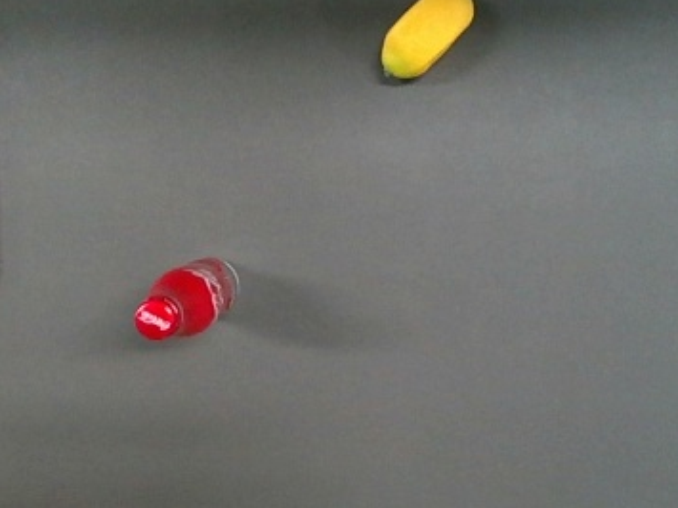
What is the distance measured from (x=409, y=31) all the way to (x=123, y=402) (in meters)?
0.40

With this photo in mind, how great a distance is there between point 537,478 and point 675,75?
1.185ft

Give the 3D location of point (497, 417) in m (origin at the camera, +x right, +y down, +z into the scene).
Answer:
(0.139, 0.145, 0.655)

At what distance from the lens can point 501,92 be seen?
0.64m

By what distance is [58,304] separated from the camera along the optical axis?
0.65 metres

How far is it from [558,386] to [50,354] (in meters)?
0.46

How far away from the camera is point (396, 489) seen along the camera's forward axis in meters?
0.66

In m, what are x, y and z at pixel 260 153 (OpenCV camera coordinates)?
(-0.069, -0.086, 0.640)

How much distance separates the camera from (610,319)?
2.130ft

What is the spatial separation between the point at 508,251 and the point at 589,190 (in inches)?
3.27

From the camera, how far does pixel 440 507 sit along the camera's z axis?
66.0cm

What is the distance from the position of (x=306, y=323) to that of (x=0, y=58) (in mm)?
356

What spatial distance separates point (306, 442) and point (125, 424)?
0.17 meters

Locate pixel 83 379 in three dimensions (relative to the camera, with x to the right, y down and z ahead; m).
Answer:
(-0.235, 0.115, 0.653)

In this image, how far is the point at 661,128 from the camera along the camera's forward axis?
63.9 centimetres

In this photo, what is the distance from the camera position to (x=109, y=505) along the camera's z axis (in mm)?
661

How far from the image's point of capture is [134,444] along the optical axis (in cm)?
65.7

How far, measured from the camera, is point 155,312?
1.526ft
